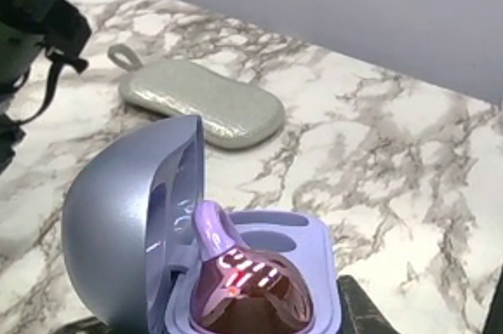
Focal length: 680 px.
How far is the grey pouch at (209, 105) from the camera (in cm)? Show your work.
Physical span ≈ 15.1 cm
Edge pixels: (127, 75), (277, 131)
Span in the image = √((277 − 127)² + (131 − 75)²) = 160 px
Distance = focal length × physical span / span in the image = 680 × 15.1 / 160 = 64.2 cm
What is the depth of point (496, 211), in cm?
57.3
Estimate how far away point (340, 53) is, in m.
0.811
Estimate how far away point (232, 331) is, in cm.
10.0
